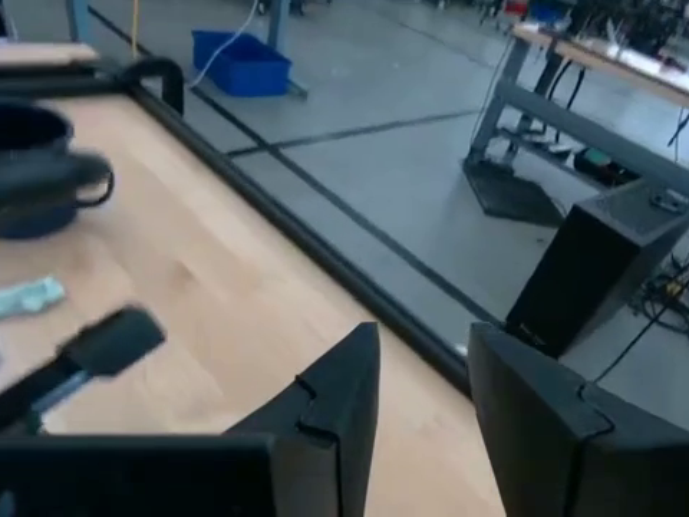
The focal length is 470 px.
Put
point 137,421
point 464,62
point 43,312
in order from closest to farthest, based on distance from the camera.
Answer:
point 137,421, point 43,312, point 464,62

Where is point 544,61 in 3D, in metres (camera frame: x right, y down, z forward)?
(1.234, -1.216, 2.772)

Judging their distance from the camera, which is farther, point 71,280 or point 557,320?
point 557,320

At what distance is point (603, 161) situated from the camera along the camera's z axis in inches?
93.84

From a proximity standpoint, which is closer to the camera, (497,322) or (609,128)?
(497,322)

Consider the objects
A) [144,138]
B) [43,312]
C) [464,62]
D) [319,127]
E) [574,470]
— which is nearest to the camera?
[574,470]

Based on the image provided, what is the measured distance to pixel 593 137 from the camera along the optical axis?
7.303ft

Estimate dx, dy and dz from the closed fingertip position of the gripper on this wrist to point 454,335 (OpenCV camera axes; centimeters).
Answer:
(37.4, 25.3, 151.9)

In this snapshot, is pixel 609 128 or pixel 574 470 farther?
pixel 609 128

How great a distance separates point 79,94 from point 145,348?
0.570m

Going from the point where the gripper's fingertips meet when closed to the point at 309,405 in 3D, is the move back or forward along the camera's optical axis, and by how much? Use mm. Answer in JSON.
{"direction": "back", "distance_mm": 42}

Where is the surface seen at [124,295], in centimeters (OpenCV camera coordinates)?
(-18.5, 3.1, 40.5)

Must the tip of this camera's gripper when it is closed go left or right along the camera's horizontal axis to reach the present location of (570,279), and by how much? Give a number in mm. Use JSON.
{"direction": "right", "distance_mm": 735}

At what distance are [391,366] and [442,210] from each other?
194.2 centimetres

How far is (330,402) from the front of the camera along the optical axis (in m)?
0.067

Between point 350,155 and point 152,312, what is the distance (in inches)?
85.52

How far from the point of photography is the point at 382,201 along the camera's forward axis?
2.195 metres

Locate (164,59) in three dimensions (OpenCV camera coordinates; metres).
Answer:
(-0.259, -0.288, 0.689)

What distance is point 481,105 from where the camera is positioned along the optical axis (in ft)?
11.934

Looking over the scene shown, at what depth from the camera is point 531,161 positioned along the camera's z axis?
9.801 ft

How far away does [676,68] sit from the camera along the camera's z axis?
2288mm

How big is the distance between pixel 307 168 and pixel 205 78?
1.041 metres

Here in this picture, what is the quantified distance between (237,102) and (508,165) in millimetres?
1657

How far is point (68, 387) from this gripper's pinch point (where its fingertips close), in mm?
162

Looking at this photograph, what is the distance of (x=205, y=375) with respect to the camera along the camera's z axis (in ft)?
1.188

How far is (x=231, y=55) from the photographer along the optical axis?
278.2 cm

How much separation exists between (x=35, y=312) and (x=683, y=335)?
2429mm
